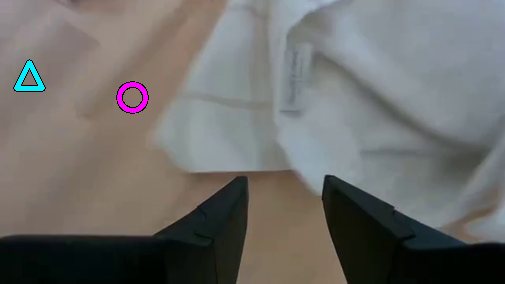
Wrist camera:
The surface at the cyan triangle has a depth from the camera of 20.3 centimetres.
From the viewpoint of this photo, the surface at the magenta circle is 20.0 centimetres away.
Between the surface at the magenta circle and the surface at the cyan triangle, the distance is 8.6 centimetres.
